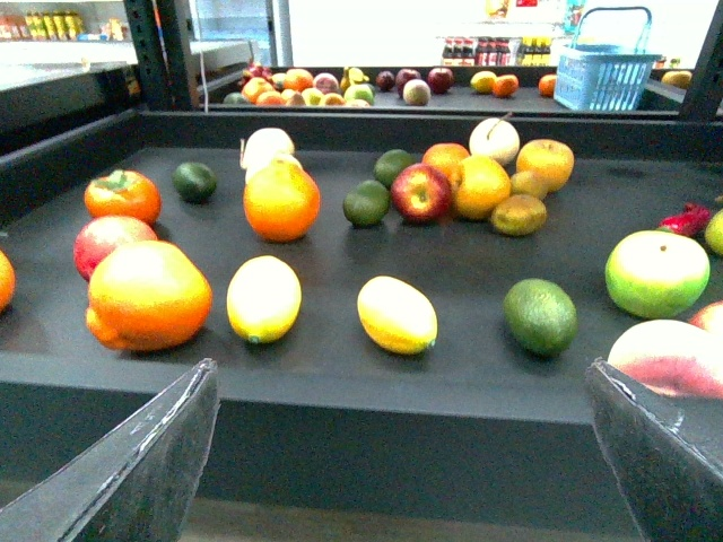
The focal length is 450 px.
How far does the hand have to reach forward to get level with the orange at column 149, row 296? Answer: 22.2 cm
Is the lemon at column 264, row 288 located on the left relative to the gripper in this image? Answer: yes
In the left-right direction, how far is the orange at column 149, row 296 from the fingers? Answer: 17.6 cm left
Ignoring left-right and up-down, how far ahead of the fingers along the tool axis is the lemon at column 264, row 288? Answer: 25.6 cm
